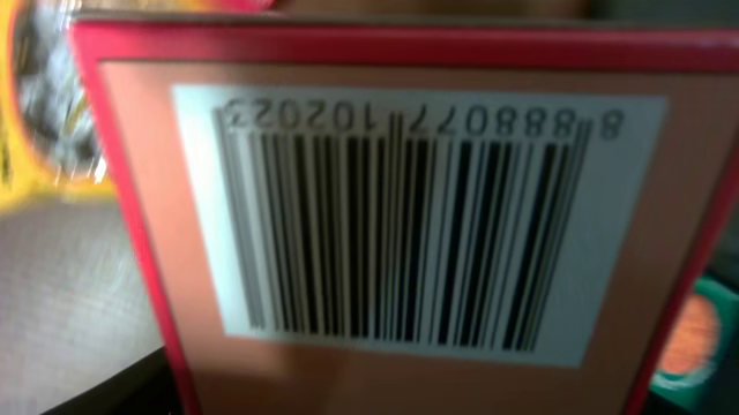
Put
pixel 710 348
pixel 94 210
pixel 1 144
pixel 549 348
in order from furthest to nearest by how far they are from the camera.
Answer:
pixel 710 348
pixel 94 210
pixel 1 144
pixel 549 348

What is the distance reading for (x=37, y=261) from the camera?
0.625 ft

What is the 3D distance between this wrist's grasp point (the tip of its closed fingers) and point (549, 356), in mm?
50

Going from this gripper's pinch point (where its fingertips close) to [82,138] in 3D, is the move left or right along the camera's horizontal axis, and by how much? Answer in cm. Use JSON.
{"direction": "left", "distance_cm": 13.0}

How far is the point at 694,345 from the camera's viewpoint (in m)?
0.247

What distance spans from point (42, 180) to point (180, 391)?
161mm

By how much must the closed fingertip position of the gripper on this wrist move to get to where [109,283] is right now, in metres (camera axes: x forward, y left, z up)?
(0.105, 0.141, -0.007)

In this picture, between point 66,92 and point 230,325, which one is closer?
point 230,325

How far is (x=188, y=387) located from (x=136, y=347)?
18.3 cm

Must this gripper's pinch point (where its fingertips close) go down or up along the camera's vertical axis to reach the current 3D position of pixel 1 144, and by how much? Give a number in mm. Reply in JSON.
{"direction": "up", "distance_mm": 61}

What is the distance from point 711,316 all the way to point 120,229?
0.370 metres

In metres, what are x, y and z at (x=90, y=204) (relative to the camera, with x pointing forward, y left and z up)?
(0.193, 0.147, 0.002)

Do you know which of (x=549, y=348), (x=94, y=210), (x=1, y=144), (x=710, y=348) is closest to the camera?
(x=549, y=348)

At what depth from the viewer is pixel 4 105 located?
157mm

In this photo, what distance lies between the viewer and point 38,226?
189 millimetres

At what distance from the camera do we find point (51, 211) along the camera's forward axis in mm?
189

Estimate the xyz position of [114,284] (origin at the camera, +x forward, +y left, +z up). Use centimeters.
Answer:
(20.1, 14.0, -4.1)

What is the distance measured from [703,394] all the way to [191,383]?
32.9cm

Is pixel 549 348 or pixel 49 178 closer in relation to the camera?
pixel 549 348

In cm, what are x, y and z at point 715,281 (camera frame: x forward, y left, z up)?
(24.9, -23.0, -5.0)

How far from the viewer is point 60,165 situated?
166mm

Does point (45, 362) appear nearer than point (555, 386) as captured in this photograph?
No

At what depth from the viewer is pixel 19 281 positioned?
19.0 centimetres

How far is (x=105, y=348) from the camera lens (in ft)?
0.669

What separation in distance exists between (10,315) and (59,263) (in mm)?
35

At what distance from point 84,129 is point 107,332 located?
0.364 feet

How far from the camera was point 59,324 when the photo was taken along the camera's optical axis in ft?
0.646
